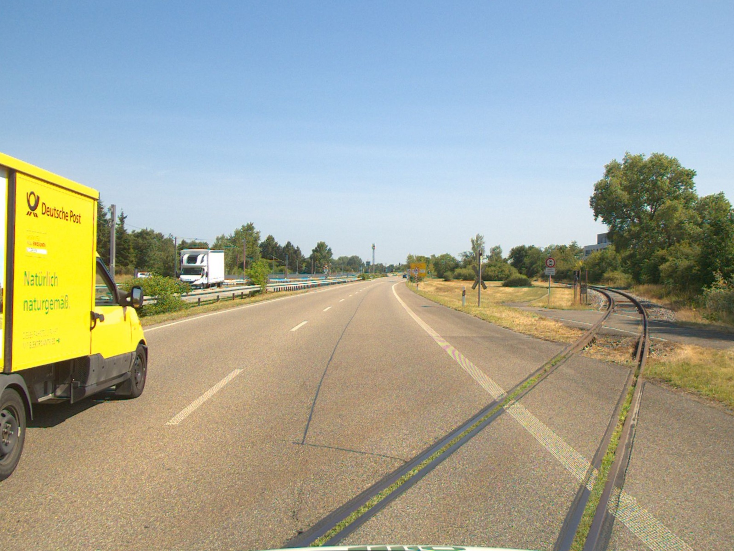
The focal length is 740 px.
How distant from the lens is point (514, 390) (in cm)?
918

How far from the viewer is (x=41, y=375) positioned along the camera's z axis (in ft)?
20.0

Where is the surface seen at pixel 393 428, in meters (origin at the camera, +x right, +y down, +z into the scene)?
(0.25, 1.36, 6.92)

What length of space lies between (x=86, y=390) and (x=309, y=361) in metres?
5.09

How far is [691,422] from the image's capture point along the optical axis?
7.45 m

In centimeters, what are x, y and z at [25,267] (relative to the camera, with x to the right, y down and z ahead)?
(-255, -6, 552)

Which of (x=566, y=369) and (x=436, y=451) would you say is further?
(x=566, y=369)

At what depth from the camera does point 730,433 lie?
273 inches

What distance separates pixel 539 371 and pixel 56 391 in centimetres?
697

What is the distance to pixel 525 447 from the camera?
20.8ft

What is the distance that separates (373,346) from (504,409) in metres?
6.55

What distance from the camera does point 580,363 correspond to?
1205cm

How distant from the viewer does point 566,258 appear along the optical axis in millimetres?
44900

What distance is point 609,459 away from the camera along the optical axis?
592cm

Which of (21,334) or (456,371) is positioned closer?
(21,334)

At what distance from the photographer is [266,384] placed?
9460 mm

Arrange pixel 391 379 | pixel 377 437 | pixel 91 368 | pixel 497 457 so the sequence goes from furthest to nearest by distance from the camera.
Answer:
1. pixel 391 379
2. pixel 91 368
3. pixel 377 437
4. pixel 497 457

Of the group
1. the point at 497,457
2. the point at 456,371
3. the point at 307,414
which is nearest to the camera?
the point at 497,457

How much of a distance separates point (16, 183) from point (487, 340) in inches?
469

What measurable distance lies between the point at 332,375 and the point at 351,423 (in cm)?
321

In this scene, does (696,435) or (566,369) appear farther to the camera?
(566,369)

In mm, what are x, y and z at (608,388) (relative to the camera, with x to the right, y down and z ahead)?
(3102, 1384, 9504)

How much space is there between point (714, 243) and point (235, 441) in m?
48.8
